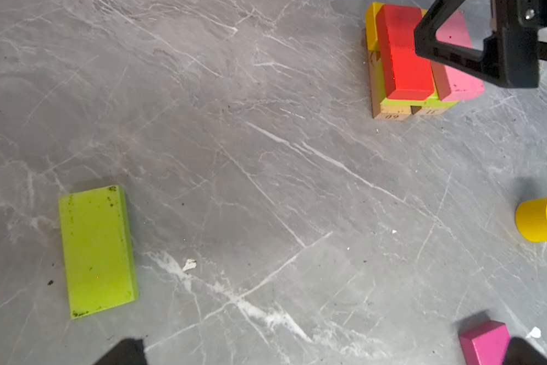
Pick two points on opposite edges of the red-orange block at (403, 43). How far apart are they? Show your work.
True size ≈ 6.3 cm
Endpoints: (398, 6), (411, 100)
Size in pixels = √((411 − 398)² + (100 − 6)²) = 95 px
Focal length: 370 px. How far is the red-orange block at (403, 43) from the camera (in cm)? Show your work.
Depth = focal length × true size / size in pixels = 370 × 6.3 / 95 = 24.5 cm
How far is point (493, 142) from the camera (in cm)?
30.7
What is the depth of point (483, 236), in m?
0.281
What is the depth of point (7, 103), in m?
0.217
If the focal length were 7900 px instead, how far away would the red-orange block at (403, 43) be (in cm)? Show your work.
Depth = focal length × true size / size in pixels = 7900 × 6.3 / 95 = 523.9 cm
